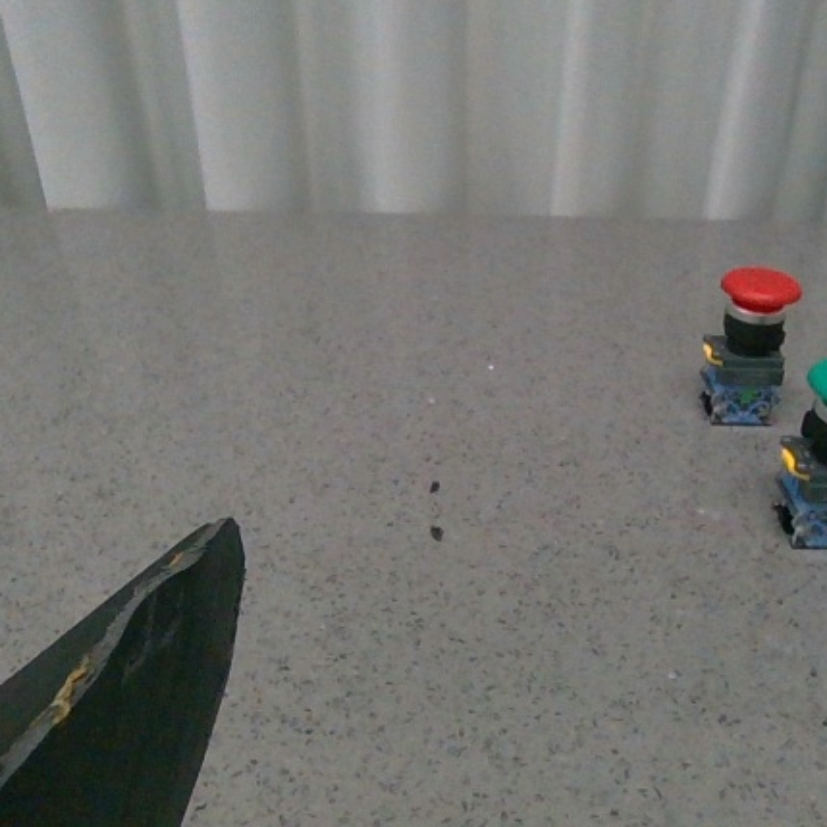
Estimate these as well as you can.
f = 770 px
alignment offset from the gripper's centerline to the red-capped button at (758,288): right: 13 cm, down: 8 cm
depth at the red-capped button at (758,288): 37 cm
